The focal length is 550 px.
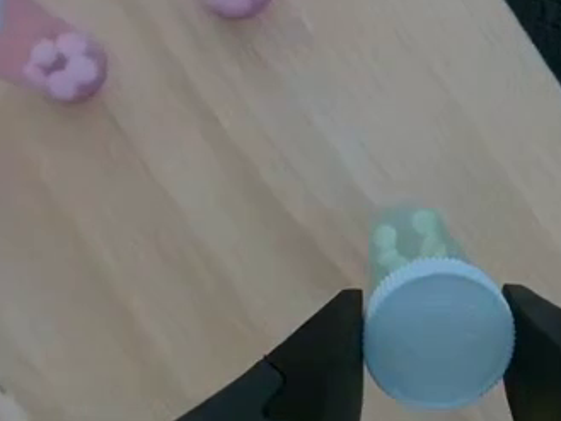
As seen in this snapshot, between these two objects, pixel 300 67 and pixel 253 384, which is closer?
pixel 253 384

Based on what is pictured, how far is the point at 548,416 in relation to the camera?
0.240 ft

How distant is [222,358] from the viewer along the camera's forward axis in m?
0.175

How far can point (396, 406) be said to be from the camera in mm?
168

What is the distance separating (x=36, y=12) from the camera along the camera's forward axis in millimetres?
148

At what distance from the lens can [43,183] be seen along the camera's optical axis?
0.602 ft

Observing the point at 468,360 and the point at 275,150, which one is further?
the point at 275,150

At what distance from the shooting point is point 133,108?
0.592 ft

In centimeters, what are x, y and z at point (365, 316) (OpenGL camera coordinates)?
(1.5, -1.8, -9.3)

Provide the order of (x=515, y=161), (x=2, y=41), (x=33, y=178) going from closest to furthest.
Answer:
(x=2, y=41), (x=515, y=161), (x=33, y=178)

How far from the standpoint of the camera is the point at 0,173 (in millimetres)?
185

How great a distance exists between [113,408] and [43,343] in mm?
29

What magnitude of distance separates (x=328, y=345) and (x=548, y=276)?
0.113 m

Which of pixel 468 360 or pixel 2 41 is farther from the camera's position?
pixel 2 41

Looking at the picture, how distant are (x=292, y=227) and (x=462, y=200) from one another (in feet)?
0.176

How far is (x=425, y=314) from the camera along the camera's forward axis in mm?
89

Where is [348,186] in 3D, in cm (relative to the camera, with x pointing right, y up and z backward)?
(2.2, 0.7, -17.1)

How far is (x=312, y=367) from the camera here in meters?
0.072

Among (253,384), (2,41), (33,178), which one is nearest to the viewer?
(253,384)

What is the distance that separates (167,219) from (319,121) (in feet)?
0.182

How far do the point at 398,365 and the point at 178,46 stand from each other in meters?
0.128

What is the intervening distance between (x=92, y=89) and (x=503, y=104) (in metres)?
0.127

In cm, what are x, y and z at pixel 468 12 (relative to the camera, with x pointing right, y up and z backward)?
(5.9, 6.2, -16.6)
